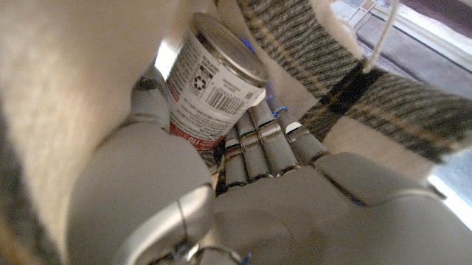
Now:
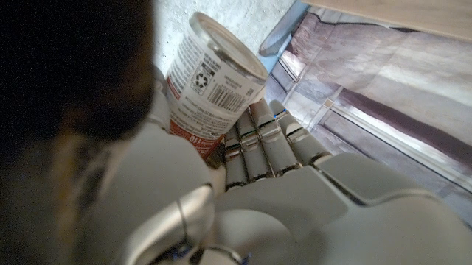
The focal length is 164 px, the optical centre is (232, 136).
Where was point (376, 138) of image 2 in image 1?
[421, 44]
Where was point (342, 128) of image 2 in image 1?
[378, 36]
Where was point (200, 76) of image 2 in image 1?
moved
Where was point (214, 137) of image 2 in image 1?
moved
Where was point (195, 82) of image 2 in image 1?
moved
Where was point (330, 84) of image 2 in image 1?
out of view
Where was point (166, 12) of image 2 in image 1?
out of view
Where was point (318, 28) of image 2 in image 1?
out of view
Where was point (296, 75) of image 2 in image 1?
out of view
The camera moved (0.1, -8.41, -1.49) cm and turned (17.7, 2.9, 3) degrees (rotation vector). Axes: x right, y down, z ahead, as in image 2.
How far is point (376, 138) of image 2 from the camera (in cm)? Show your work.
Same point in image 1: (421, 44)
Lens distortion: small, but non-square pixels can throw off triangulation
Depth ≈ 41.6 cm
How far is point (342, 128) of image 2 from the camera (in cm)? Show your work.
Same point in image 1: (378, 36)
Lens distortion: small, but non-square pixels can throw off triangulation
Depth ≈ 47.9 cm
